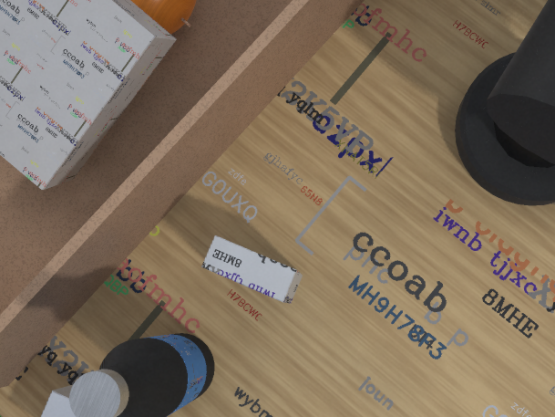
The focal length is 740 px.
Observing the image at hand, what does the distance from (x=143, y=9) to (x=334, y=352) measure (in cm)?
33.6

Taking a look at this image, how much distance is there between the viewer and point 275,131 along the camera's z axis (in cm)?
67.4

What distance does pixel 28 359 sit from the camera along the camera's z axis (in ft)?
2.149

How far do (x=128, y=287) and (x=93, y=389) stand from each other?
245 millimetres

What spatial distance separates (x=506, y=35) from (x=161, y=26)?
30.8 centimetres

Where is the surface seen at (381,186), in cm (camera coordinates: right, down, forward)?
(9.3, -2.0, 65.8)

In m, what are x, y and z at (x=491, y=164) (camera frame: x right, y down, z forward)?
(0.179, -0.037, 0.618)

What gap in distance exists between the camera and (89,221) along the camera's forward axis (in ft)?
1.814

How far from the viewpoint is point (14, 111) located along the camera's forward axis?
595 millimetres

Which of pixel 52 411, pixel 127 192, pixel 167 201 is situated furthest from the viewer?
pixel 167 201

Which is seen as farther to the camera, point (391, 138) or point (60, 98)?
point (391, 138)

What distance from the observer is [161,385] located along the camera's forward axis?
0.491 metres

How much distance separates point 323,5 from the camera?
0.601 metres

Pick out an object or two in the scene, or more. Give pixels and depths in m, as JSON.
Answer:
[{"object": "bottle", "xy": [144, 380], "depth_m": 0.474}, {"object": "box", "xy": [252, 269], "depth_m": 0.569}]

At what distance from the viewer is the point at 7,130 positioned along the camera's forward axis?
1.966 feet

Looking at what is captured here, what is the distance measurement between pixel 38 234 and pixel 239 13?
0.275m

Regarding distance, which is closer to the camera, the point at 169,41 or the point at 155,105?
the point at 169,41

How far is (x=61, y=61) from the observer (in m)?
0.581
